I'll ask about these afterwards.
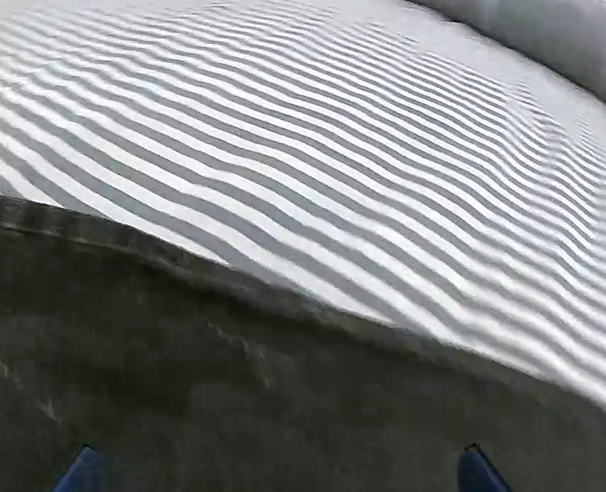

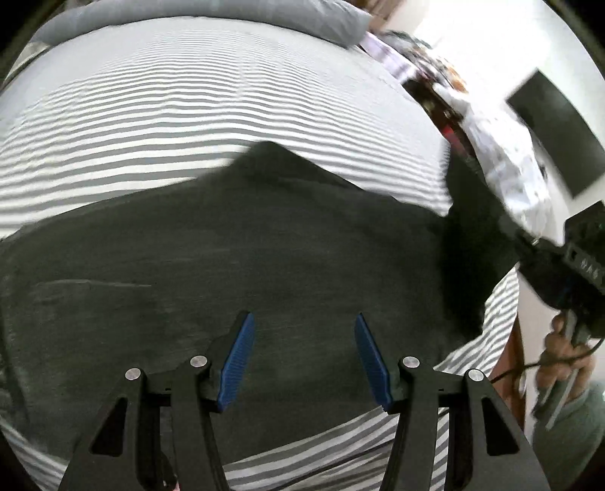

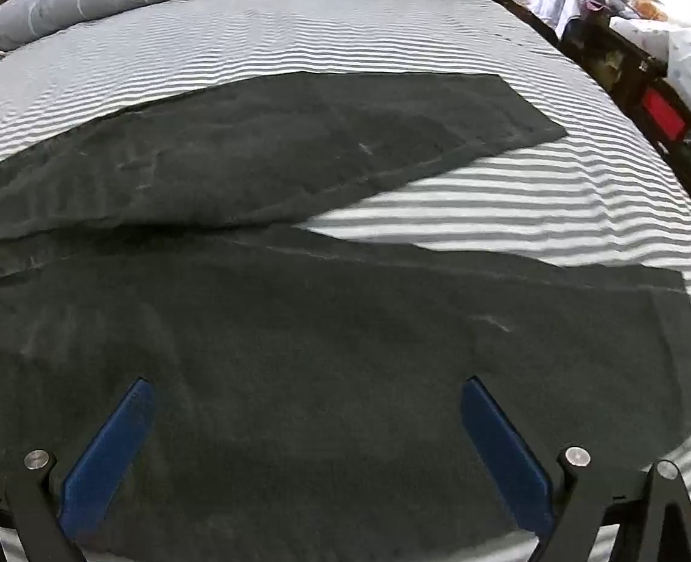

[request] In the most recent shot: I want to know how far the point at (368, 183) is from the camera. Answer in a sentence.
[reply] Looking through the camera, the point at (368, 183) is about 0.269 meters away.
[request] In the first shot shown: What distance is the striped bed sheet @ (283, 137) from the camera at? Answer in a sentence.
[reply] The camera sees the striped bed sheet @ (283, 137) at a depth of 0.227 meters.
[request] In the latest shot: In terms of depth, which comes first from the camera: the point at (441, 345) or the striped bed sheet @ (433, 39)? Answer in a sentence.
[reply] Measured from the camera, the closer of the point at (441, 345) and the striped bed sheet @ (433, 39) is the point at (441, 345).
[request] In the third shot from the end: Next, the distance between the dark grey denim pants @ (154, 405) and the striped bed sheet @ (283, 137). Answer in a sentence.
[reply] The segment joining the dark grey denim pants @ (154, 405) and the striped bed sheet @ (283, 137) has a length of 0.153 meters.
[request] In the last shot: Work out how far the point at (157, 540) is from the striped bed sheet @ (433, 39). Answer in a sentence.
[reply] A straight line from the point at (157, 540) to the striped bed sheet @ (433, 39) would be 0.644 meters long.
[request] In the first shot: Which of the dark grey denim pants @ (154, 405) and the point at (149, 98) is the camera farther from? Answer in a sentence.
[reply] From the camera's viewpoint, the farther of the dark grey denim pants @ (154, 405) and the point at (149, 98) is the point at (149, 98).
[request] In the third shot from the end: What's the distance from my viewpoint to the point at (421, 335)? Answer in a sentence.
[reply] Looking through the camera, the point at (421, 335) is about 0.158 meters away.
